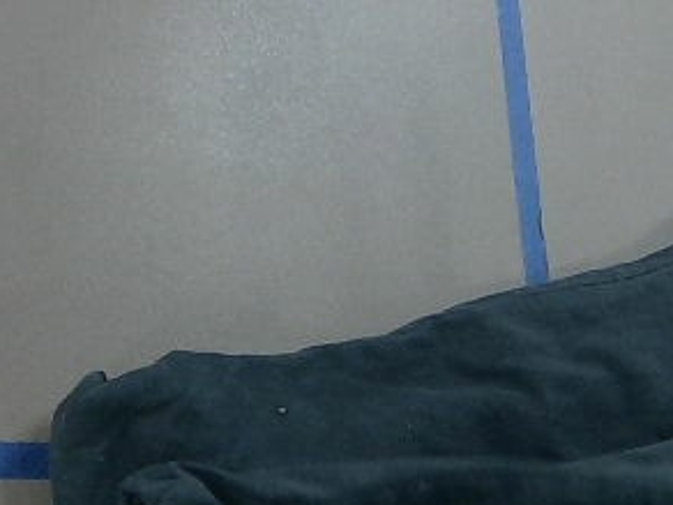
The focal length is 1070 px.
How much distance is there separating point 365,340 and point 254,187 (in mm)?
59

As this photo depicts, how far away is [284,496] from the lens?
291mm

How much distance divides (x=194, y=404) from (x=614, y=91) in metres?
0.214

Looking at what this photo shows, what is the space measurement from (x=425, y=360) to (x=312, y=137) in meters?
0.080

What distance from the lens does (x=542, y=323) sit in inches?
14.12

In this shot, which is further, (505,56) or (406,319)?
(505,56)

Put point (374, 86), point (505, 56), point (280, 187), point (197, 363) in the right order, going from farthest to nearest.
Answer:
point (505, 56) > point (374, 86) > point (280, 187) > point (197, 363)

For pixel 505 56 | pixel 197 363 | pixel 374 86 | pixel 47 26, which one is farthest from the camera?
pixel 505 56

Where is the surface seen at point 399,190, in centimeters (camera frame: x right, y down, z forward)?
(2.1, -2.1, 36.1)

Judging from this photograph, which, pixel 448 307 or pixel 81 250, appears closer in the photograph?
pixel 81 250

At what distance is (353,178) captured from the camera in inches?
13.92

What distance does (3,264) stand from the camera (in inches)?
11.61

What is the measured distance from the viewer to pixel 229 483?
0.287m

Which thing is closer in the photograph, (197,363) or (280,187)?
(197,363)

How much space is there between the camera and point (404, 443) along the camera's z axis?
0.324 metres

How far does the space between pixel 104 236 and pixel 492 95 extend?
0.153 m

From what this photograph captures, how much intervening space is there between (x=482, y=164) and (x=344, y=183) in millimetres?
55

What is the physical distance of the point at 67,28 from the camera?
0.321 metres

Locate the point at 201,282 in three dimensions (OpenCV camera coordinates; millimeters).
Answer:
(-41, 9, 321)

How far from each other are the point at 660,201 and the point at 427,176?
9.9 cm

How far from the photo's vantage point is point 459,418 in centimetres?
33.4

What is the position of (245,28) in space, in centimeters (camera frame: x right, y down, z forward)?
(-3.0, -7.3, 34.9)

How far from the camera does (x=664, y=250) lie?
40.1 cm
